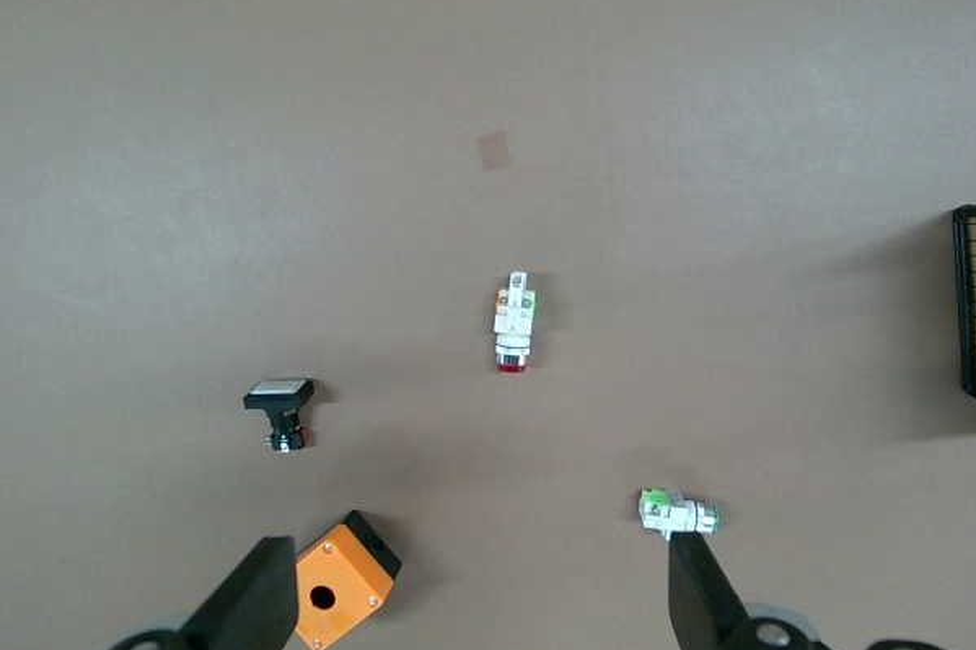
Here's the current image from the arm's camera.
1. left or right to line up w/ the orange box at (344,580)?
left
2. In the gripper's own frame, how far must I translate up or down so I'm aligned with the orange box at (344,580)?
down by 190 millimeters
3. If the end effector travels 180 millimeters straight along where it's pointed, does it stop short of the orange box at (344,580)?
yes
